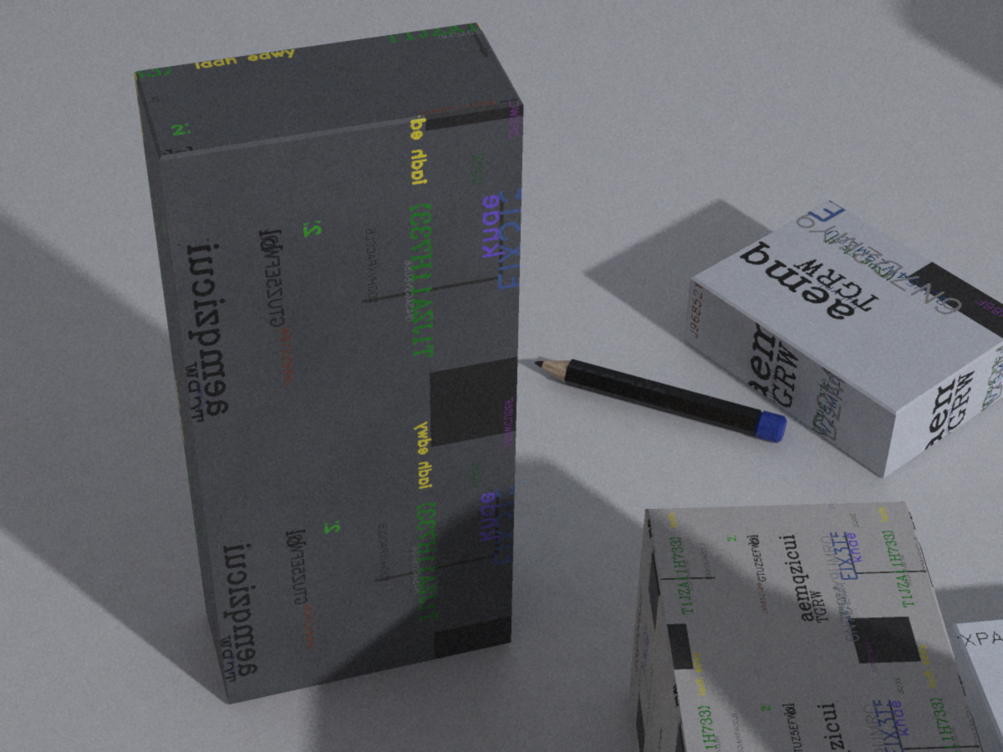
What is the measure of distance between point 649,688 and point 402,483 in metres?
0.083

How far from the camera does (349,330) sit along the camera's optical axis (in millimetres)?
455

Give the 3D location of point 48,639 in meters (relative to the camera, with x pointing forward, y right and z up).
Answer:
(0.547, -0.131, -0.076)

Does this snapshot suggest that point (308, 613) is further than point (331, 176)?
Yes

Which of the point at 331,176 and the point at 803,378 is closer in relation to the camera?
the point at 331,176

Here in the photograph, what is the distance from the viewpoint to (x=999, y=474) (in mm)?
604

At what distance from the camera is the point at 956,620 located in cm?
55.7

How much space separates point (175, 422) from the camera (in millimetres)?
618

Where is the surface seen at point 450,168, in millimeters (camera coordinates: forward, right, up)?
(433, -12, 47)

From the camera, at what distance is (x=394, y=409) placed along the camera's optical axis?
0.476 metres

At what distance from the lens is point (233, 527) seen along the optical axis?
486 millimetres

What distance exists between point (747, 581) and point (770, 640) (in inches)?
0.76

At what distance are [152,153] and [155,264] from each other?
0.261 meters

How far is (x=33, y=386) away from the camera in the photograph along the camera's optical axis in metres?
0.630

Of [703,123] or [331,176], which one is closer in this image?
[331,176]

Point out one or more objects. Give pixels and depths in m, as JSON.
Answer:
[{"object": "pencil", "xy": [669, 398], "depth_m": 0.618}]

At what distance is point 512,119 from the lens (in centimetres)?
42.9

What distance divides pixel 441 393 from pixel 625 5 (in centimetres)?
39.0
